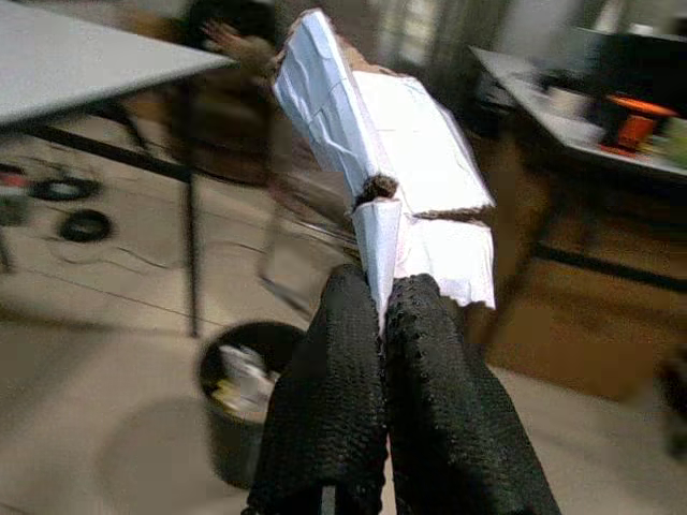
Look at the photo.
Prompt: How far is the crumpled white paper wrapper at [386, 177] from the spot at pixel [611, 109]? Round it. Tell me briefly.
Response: They're about 0.84 m apart.

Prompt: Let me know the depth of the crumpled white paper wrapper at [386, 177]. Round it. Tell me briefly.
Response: I'd estimate 0.10 m.

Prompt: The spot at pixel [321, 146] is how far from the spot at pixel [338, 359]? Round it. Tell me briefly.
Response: About 0.07 m apart.

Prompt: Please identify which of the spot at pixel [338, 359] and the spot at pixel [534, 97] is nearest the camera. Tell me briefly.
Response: The spot at pixel [338, 359] is closest.

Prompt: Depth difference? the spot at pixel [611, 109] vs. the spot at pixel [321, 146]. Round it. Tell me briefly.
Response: Looks like 0.65 m.

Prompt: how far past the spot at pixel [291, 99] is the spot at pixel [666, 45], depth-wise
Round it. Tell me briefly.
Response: It's 0.75 m deeper.

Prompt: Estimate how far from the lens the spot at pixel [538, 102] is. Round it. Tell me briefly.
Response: Its depth is about 1.08 m.

